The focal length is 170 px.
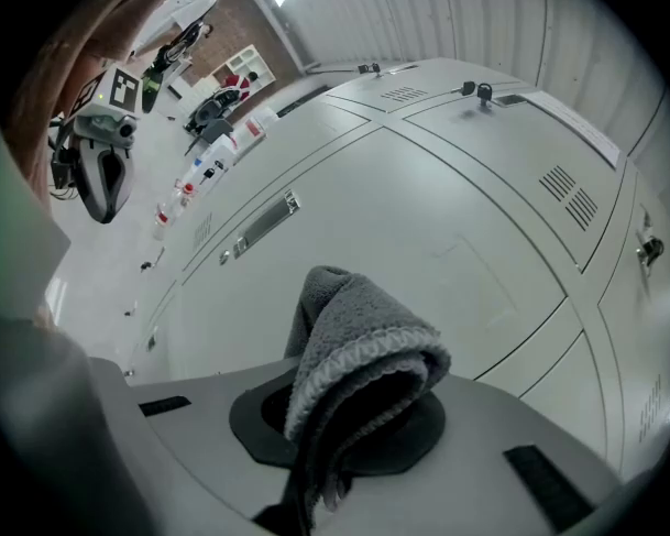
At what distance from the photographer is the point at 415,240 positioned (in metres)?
0.11

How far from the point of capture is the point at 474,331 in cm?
8.0

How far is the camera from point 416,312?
0.10 m

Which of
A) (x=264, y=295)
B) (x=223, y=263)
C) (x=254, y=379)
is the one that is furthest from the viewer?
(x=223, y=263)

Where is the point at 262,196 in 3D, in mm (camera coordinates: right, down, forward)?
(-103, -102, 217)

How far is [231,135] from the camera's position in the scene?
1168mm

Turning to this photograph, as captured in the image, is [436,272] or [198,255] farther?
[198,255]

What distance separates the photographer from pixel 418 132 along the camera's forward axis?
0.15m

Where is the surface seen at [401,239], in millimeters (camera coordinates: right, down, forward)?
(49, -22, 119)

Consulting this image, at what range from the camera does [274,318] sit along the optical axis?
139mm

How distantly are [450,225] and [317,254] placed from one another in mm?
109

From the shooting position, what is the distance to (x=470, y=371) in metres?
0.07

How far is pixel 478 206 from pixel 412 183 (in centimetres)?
5.9

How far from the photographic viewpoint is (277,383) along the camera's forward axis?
62 millimetres

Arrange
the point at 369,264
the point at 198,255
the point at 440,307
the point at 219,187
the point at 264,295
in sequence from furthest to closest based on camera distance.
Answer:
the point at 219,187, the point at 198,255, the point at 264,295, the point at 369,264, the point at 440,307

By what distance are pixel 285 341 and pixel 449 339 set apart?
0.393ft

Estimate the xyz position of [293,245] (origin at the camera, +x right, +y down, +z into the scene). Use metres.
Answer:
(-0.041, -0.021, 0.159)

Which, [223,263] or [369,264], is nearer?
[369,264]

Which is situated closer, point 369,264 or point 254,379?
point 254,379

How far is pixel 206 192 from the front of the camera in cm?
36.0

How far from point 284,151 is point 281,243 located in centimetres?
19.5

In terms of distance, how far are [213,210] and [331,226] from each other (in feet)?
0.94
